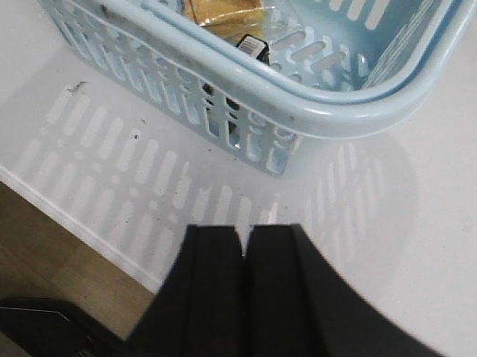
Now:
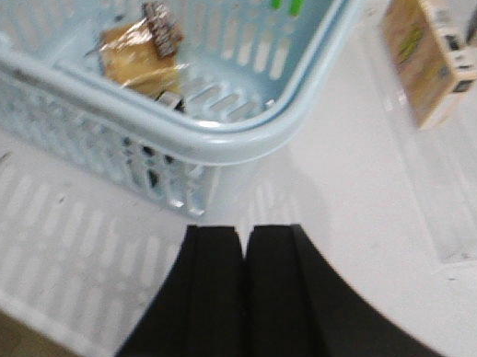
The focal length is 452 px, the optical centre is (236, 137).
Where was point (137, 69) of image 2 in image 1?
[219, 6]
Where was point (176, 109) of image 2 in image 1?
[259, 57]
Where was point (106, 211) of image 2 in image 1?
[176, 155]
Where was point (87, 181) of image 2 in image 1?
[160, 121]
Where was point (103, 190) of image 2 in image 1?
[175, 133]
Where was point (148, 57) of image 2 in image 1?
out of view
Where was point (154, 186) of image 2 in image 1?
[230, 134]
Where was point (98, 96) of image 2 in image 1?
[194, 44]
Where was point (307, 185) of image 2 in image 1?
[392, 154]
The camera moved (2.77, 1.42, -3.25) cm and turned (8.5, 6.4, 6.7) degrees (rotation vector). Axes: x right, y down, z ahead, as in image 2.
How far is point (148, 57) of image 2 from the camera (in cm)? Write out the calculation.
In image 1: out of view, so can't triangulate
Estimated depth ~ 44.2 cm
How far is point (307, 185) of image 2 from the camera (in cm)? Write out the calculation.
In image 1: (392, 154)
Lens distortion: small
With the camera's turn undone = (392, 154) rotated by (-8.5, -6.4, -6.7) degrees = (344, 205)
Shift in x = 344 - 307 = 37 px
Pixels from centre = 344 - 236 = 108 px
Depth = (focal length * move right - pixels from centre * move ahead) / shift = (452 * 2.77 - 108 * (-3.25)) / 37 = (1252.04 - (-351)) / 37 = 1603.04 / 37 = 43.3 cm
